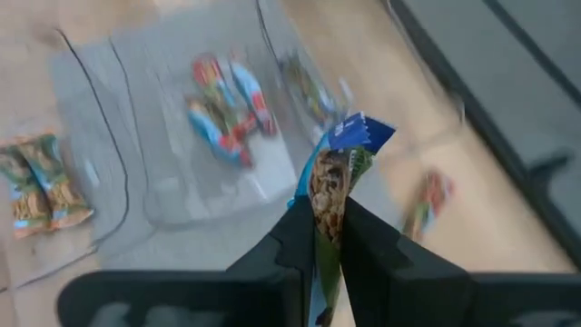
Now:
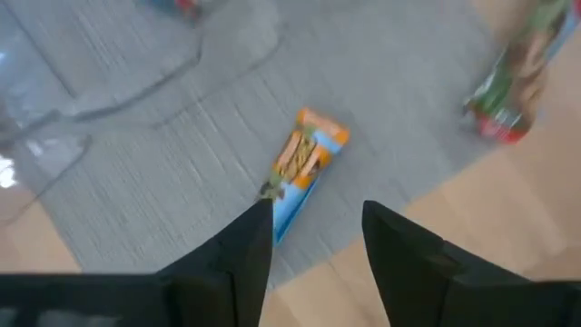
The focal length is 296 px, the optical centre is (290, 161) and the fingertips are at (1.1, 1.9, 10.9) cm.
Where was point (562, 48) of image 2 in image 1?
[429, 230]
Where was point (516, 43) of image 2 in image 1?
[410, 219]
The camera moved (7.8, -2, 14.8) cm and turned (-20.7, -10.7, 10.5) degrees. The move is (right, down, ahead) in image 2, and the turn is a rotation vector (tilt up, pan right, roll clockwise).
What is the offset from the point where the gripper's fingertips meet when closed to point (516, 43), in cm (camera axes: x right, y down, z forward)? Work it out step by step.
Same point in image 1: (410, 219)
Lens distortion: small
Corrected for the turn = (410, 219) rotated by (20.7, 10.7, -10.5) degrees = (482, 80)
Shift in y = 80 - 43 = 37 px
Pixels from centre = 80 - 161 = -81 px
Depth = (focal length * move down - pixels from centre * move ahead) / shift = (296 * (-2) - (-81) * 14.8) / 37 = (-592 - (-1198.8)) / 37 = 606.8 / 37 = 16.4 cm
Right of the camera ~ 12.8 cm
Down from the camera ~ -6.6 cm
Offset = (right, down, depth) - fingertips = (12.8, -6.6, 16.4) - (1.1, 1.9, 10.9) = (11.7, -8.5, 5.5) cm
Would closing now pinch that exact spot? no
